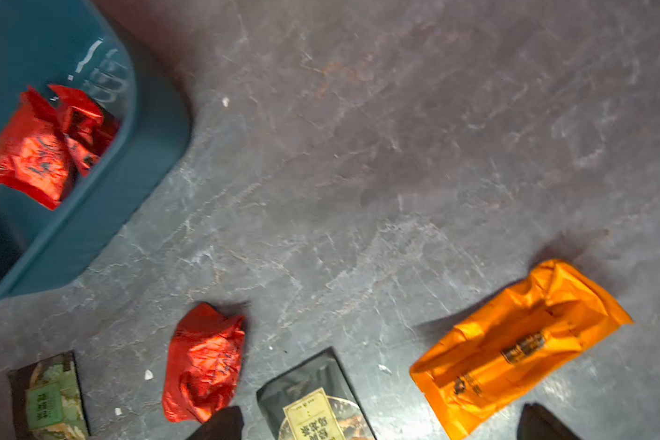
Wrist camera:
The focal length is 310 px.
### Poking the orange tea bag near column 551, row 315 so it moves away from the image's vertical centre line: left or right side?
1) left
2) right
1) left

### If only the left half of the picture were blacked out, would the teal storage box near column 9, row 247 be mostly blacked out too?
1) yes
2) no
1) yes

